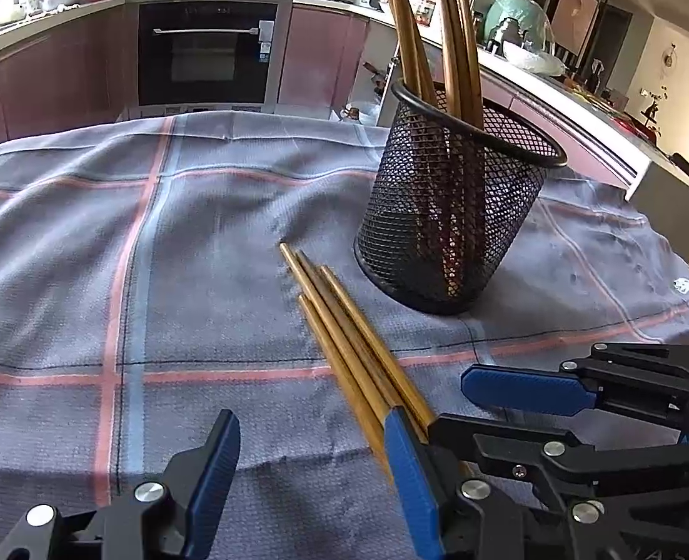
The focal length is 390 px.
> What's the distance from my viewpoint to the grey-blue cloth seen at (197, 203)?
212 mm.
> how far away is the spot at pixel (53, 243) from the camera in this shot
163 mm.
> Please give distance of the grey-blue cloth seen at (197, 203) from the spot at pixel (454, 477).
197 mm.
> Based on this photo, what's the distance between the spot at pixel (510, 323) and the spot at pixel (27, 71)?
1189 mm.
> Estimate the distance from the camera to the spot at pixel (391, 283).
196 mm.
